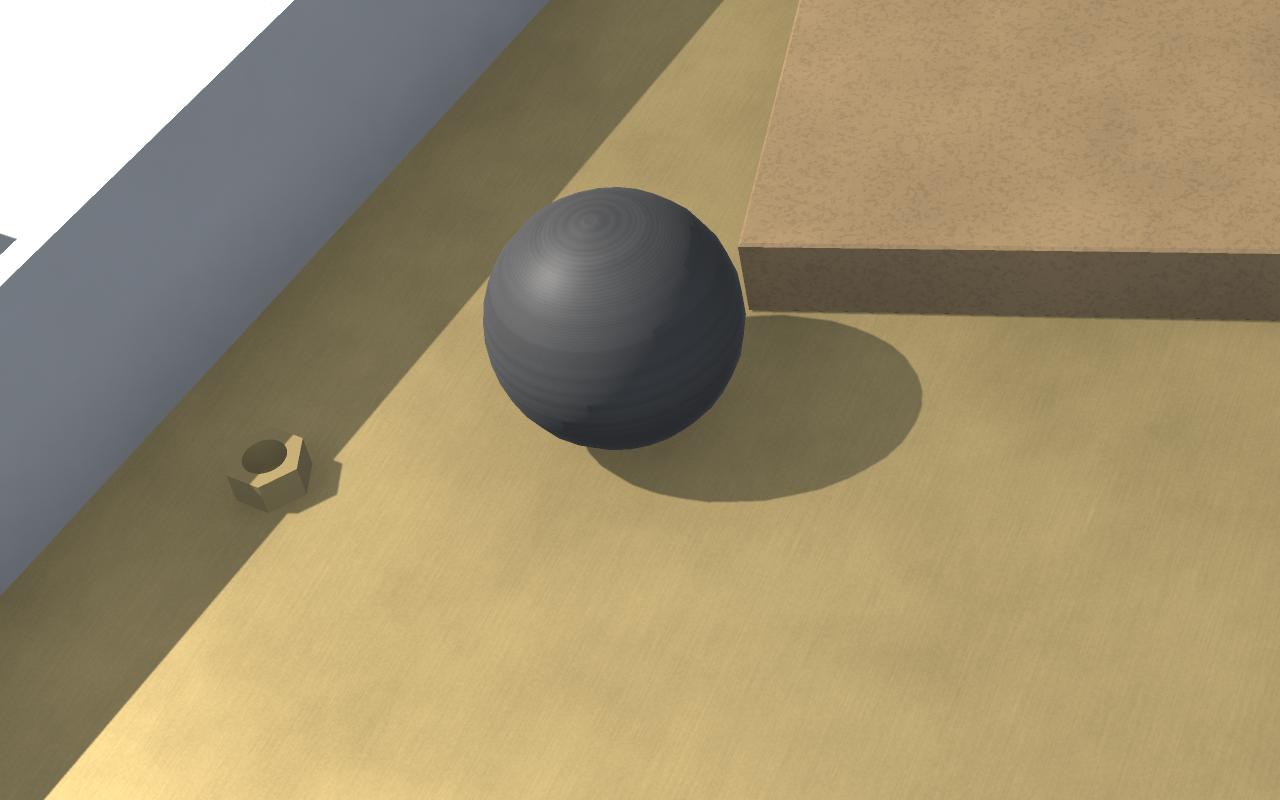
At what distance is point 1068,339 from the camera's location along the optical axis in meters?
0.60

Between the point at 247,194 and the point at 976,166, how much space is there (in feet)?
0.66

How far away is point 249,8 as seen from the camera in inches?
30.32

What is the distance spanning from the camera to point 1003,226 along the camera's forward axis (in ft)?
1.98

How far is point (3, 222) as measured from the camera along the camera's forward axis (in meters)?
0.71

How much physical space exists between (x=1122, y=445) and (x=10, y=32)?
41.5 cm

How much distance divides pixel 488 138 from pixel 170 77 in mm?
118

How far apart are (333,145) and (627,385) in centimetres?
15.8

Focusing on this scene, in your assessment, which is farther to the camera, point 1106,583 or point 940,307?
point 940,307

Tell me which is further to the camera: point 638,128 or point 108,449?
point 638,128

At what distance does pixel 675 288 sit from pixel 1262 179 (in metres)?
0.16

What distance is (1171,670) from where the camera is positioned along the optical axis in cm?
52.6

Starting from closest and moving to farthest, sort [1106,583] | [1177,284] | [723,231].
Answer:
[1106,583] < [1177,284] < [723,231]

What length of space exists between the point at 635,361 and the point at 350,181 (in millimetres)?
162

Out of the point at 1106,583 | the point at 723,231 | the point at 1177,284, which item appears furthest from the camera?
the point at 723,231

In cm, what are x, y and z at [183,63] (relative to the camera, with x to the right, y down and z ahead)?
(-14.9, -11.0, 75.4)

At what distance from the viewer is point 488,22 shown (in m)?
0.72

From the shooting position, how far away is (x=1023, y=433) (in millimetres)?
584

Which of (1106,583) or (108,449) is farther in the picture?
(108,449)

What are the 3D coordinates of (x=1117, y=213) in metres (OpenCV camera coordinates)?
(0.124, -0.048, 0.599)

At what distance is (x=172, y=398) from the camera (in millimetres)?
641

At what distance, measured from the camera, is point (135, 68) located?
75.6 cm

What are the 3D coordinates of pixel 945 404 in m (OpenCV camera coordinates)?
(0.079, 0.001, 0.596)
